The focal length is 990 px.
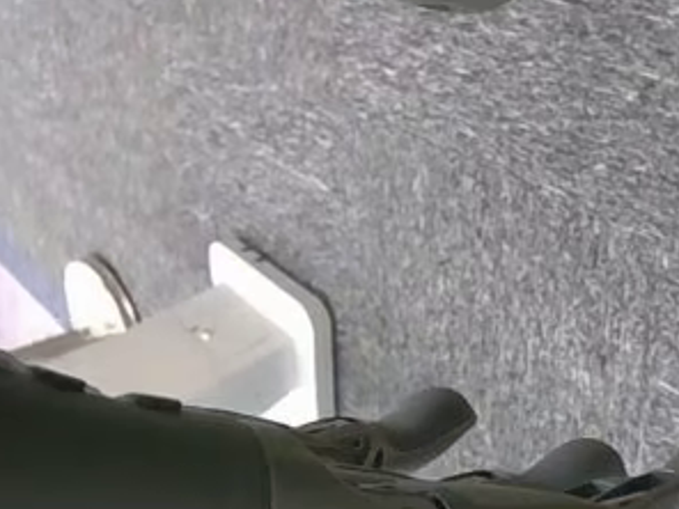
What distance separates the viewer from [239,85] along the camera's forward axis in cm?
143.5

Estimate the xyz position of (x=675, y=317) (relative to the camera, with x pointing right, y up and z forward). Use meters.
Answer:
(0.299, -0.056, 0.843)

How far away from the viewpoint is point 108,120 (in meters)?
1.908

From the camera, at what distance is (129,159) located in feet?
6.175

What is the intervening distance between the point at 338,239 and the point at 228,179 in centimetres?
29.4

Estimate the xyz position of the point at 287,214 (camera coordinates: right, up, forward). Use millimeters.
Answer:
(-63, 55, 1418)

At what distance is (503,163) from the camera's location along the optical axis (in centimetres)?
99.2

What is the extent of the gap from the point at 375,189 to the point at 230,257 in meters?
0.400

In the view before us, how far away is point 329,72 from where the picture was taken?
4.013 feet

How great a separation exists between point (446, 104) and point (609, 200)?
0.238 metres

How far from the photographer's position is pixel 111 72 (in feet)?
6.001

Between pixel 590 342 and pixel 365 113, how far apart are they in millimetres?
403

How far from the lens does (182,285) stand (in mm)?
1838

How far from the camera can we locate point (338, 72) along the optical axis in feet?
3.968

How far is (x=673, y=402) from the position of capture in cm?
87.1

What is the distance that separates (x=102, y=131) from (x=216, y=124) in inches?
19.36

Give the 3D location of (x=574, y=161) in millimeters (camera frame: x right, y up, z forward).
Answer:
(219, 87, 903)
